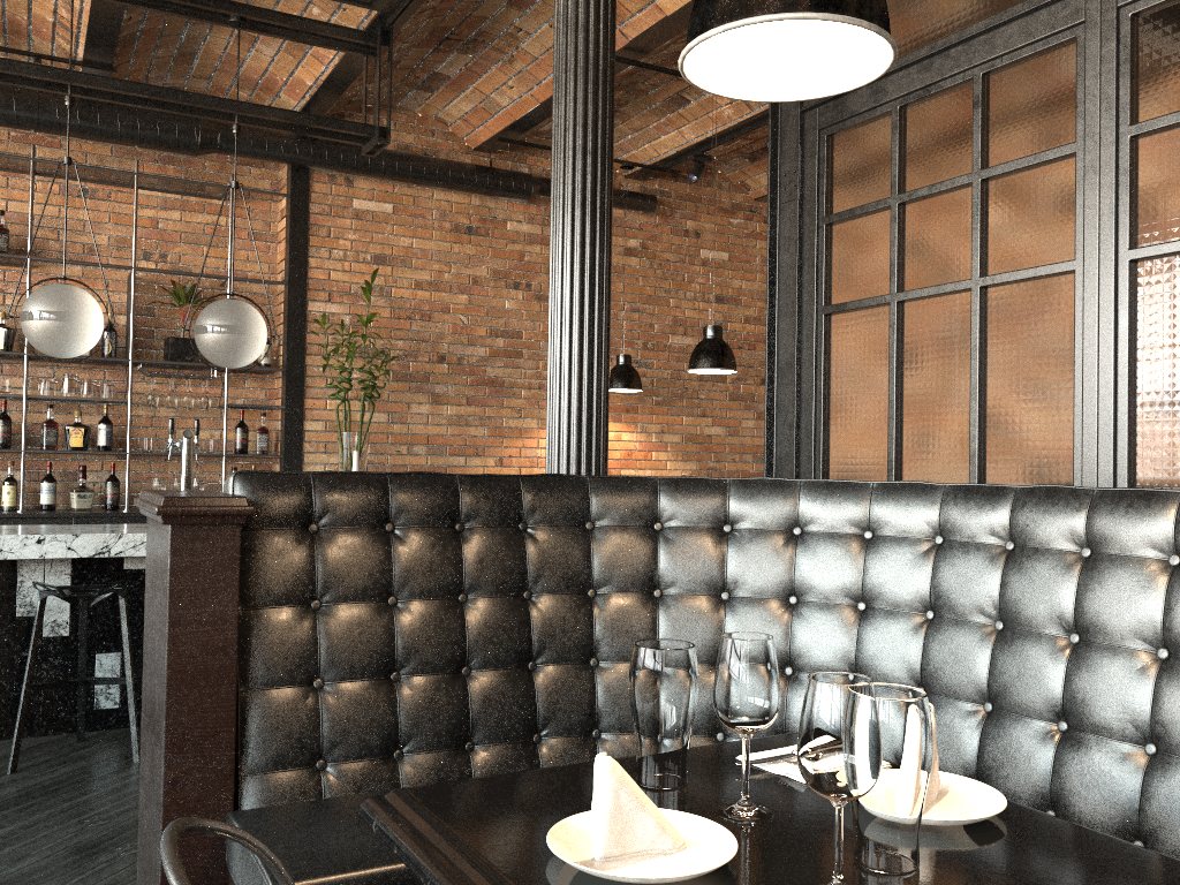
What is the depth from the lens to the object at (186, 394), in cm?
665.1
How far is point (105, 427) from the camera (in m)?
6.32
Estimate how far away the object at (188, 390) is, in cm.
650.7
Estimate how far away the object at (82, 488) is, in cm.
627.3
